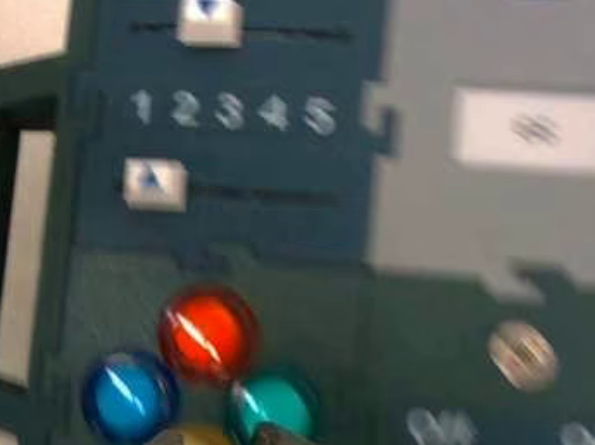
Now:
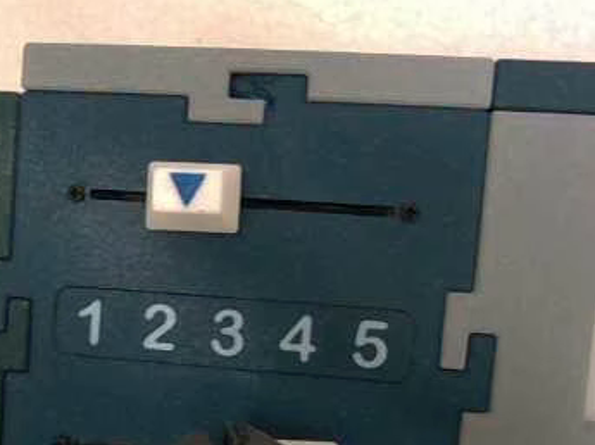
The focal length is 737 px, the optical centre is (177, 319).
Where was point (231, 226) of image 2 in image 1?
[236, 42]
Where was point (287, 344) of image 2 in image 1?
[267, 116]
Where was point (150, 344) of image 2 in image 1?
[178, 117]
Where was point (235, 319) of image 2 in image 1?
[231, 99]
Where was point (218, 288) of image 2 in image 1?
[224, 82]
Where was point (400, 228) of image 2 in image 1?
[340, 45]
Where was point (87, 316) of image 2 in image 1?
[136, 101]
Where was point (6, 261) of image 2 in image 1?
[88, 70]
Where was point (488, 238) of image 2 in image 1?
[392, 50]
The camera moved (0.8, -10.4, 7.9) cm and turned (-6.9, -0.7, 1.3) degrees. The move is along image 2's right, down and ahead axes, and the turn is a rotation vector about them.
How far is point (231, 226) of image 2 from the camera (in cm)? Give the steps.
Same point in image 1: (236, 42)
Lens distortion: small
Without the rotation = (236, 42) rotated by (6.9, 0.7, -1.3) degrees = (241, -66)
Disparity in y = -66 - 226 = -292 px
Pixels from centre = -66 - 319 = -385 px
Depth = (focal length * move down - pixels from centre * move ahead) / disparity = (737 * (-10.4) - (-385) * 7.9) / (-292) = (-7664.8 - (-3041.5)) / (-292) = -4623.3 / (-292) = 15.8 cm
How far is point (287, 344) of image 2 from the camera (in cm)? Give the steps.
Same point in image 1: (267, 116)
Lens distortion: small
Without the rotation = (267, 116) rotated by (6.9, 0.7, -1.3) degrees = (274, 14)
Disparity in y = 14 - 344 = -330 px
Pixels from centre = 14 - 319 = -305 px
Depth = (focal length * move down - pixels from centre * move ahead) / disparity = (737 * (-10.4) - (-305) * 7.9) / (-330) = (-7664.8 - (-2409.5)) / (-330) = -5255.3 / (-330) = 15.9 cm
